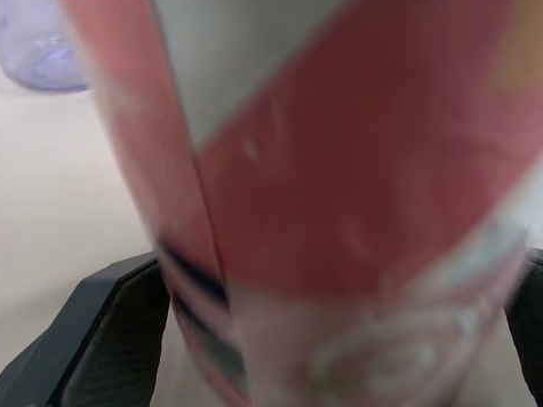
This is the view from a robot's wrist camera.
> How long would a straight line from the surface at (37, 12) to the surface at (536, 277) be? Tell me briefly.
Around 197 millimetres, point to point.
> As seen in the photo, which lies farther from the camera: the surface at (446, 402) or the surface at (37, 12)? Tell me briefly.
Farther: the surface at (37, 12)
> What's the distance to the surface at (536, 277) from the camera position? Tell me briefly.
75 millimetres, roughly.
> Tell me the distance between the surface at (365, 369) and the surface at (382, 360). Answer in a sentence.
It's about 3 millimetres.
